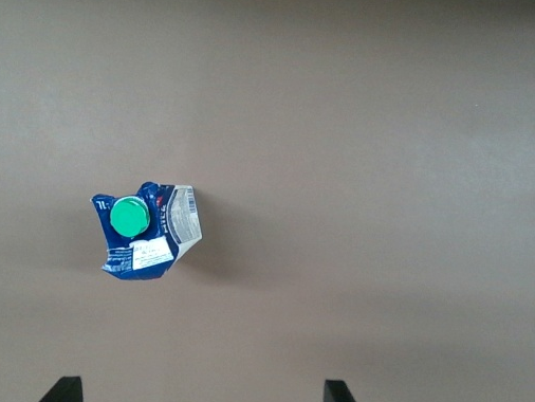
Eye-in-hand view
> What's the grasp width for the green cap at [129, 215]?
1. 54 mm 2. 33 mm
2. 33 mm
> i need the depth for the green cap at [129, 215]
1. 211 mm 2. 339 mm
2. 339 mm
